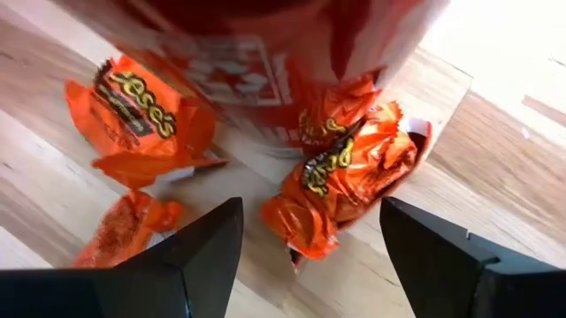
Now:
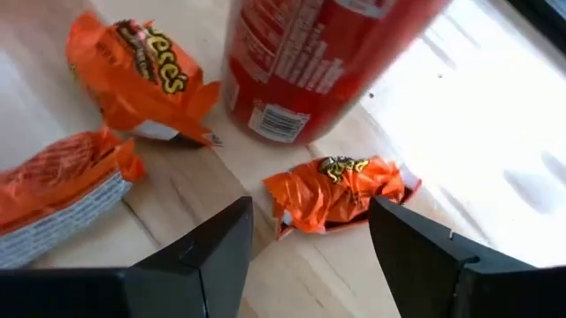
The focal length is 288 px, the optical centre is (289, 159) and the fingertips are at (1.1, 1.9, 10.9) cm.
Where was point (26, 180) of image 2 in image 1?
[102, 251]
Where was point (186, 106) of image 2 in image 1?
[183, 148]
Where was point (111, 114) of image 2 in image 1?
[127, 184]
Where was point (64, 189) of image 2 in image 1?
[126, 256]
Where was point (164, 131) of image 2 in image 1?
[181, 172]
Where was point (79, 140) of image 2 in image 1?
[120, 209]
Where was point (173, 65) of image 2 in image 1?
[156, 108]
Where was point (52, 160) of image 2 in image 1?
[110, 231]
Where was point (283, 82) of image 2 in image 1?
[248, 108]
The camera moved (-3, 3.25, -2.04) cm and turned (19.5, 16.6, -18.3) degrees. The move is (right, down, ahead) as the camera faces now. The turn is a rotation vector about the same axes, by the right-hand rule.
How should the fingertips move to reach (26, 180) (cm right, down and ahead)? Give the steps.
In image 1: (102, 251)
Lens distortion: small
With the camera's turn undone = (102, 251) rotated by (-19.5, -16.6, 18.3) degrees = (-161, 310)
Disparity in x = -161 - 26 = -187 px
Pixels from centre = -161 - 289 = -450 px
Depth = (focal length * move right - pixels from centre * move ahead) / disparity = (288 * (-3) - (-450) * (-2.04)) / (-187) = (-864 - 918) / (-187) = -1782 / (-187) = 9.5 cm
Right of the camera = (x - centre x) * depth / focal length = (26 - 289) * 9.5 / 288 = -8.7 cm
Down from the camera = (y - centre y) * depth / focal length = (180 - 159) * 9.5 / 288 = 0.7 cm
Offset = (right, down, depth) - fingertips = (-8.7, 0.7, 9.5) - (1.1, 1.9, 10.9) = (-9.8, -1.2, -1.4) cm
Would the fingertips close on that exact spot? no
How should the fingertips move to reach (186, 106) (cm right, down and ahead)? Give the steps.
In image 1: (183, 148)
Lens distortion: small
With the camera's turn undone = (183, 148) rotated by (-19.5, -16.6, 18.3) degrees = (64, 199)
Disparity in x = 64 - 186 = -122 px
Pixels from centre = 64 - 289 = -225 px
Depth = (focal length * move right - pixels from centre * move ahead) / disparity = (288 * (-3) - (-225) * (-2.04)) / (-122) = (-864 - 459) / (-122) = -1323 / (-122) = 10.8 cm
Right of the camera = (x - centre x) * depth / focal length = (186 - 289) * 10.8 / 288 = -3.9 cm
Down from the camera = (y - centre y) * depth / focal length = (106 - 159) * 10.8 / 288 = -2.0 cm
Offset = (right, down, depth) - fingertips = (-3.9, -2.0, 10.8) - (1.1, 1.9, 10.9) = (-5.0, -3.9, -0.1) cm
Would the fingertips close on that exact spot? no
